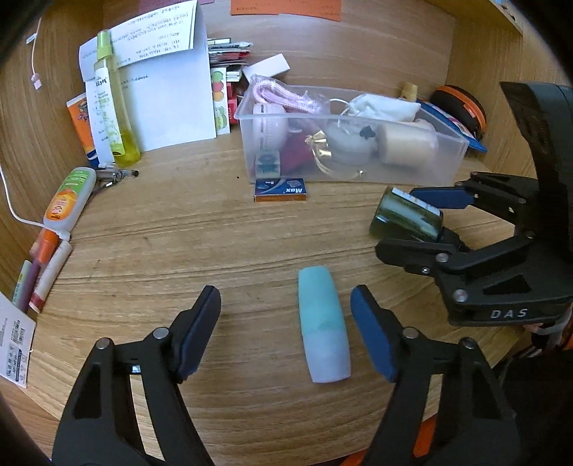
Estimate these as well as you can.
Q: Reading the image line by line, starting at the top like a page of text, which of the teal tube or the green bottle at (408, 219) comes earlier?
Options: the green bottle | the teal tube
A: the green bottle
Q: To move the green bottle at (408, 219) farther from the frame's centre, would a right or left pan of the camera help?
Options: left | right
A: left
